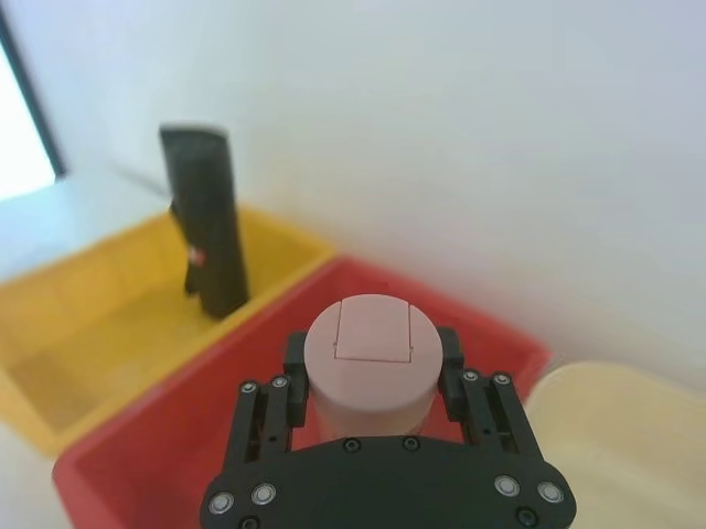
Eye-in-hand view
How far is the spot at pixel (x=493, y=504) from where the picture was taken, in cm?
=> approx. 9.9 centimeters
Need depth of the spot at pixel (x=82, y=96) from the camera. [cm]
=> approx. 62.7 centimeters
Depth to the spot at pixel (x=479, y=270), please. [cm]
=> approx. 34.2 centimeters
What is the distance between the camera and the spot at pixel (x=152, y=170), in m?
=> approx. 0.593 meters
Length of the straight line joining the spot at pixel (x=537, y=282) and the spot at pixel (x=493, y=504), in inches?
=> approx. 9.6 inches
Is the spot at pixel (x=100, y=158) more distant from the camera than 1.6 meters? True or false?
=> false
